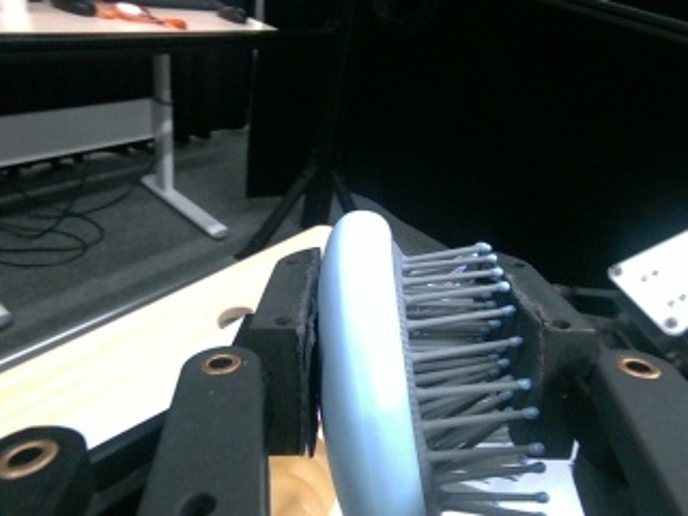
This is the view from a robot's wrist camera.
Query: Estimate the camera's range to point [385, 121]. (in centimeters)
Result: Close to 155.1 cm.
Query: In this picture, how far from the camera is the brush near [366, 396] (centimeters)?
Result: It's about 6.9 cm away.
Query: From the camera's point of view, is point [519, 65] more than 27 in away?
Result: yep
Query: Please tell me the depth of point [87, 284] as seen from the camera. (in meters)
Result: I'd say 1.439 m.
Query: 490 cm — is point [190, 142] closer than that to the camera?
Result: yep
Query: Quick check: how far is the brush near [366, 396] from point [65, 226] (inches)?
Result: Approximately 72.5 in.
